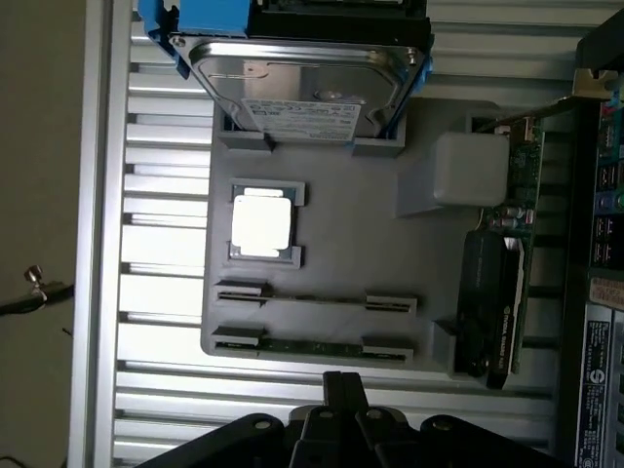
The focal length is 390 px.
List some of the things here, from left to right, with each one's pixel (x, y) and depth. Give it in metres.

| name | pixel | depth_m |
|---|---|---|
| silver hard drive | [281, 90] | 0.181 |
| gray plastic tray | [353, 242] | 0.292 |

